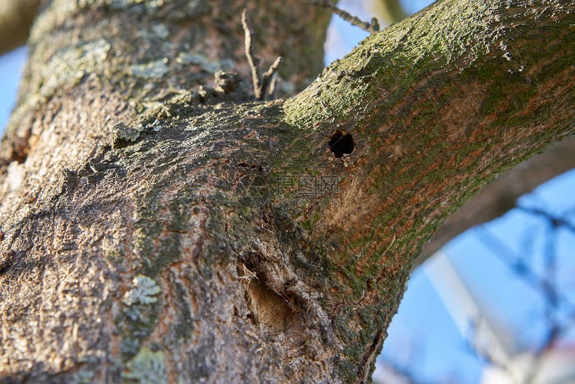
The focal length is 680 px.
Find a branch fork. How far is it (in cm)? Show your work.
Pixel: (255, 61)
Edge pixels: (243, 10), (265, 96)
Apparent size = √((265 - 243)² + (96 - 10)²) = 89 px
Physical size ≈ 4.5 cm
Depth = focal length × physical size / apparent size = 680 × 4.5 / 89 = 34.4 cm
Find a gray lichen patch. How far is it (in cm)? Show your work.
Pixel: (72, 65)
Edge pixels: (39, 87), (109, 43)
Apparent size = √((109 - 39)² + (87 - 43)²) = 83 px
Physical size ≈ 4.6 cm
Depth = focal length × physical size / apparent size = 680 × 4.6 / 83 = 37.7 cm
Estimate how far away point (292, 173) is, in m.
0.29
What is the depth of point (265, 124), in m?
0.31
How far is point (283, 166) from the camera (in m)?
0.30
